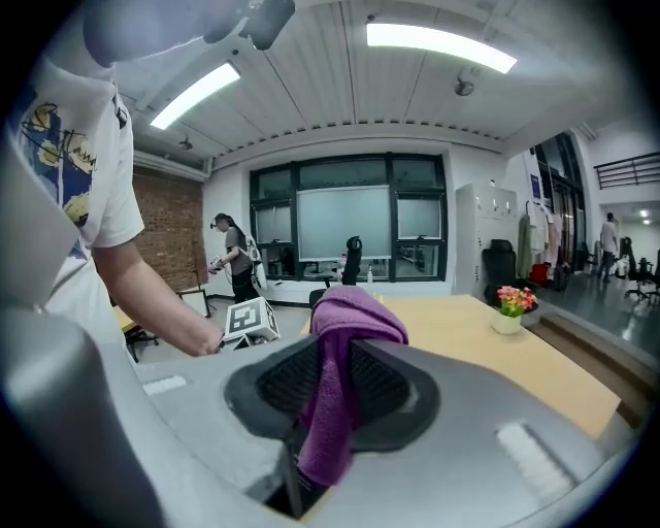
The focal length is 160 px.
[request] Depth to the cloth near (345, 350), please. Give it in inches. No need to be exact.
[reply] 4 inches
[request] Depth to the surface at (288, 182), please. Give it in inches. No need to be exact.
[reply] 99 inches
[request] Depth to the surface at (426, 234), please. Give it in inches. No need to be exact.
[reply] 91 inches
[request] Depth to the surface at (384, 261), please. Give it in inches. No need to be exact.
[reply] 98 inches
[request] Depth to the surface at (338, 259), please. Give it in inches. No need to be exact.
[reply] 96 inches
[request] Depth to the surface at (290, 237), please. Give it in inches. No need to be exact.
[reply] 103 inches
